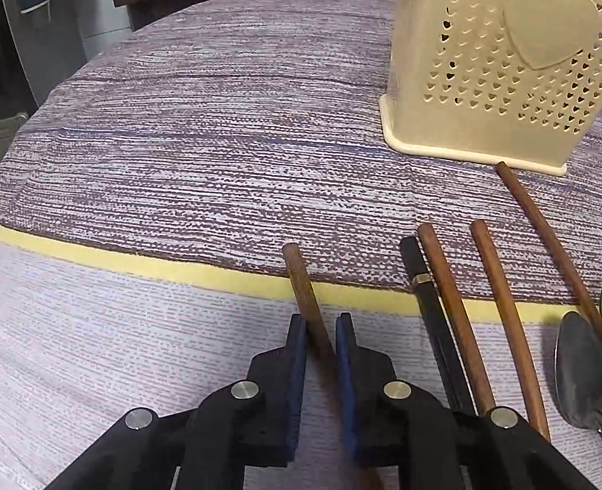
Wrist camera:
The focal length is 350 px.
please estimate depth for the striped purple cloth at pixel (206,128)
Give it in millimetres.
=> 201 mm from the camera.
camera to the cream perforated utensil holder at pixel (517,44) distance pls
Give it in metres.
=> Maybe 0.118 m.
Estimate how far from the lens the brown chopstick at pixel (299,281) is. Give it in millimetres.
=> 140 mm, roughly.
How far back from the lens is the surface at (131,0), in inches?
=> Close to 21.8 in.
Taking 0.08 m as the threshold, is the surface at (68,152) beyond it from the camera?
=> Yes.
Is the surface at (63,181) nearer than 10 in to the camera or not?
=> Yes.
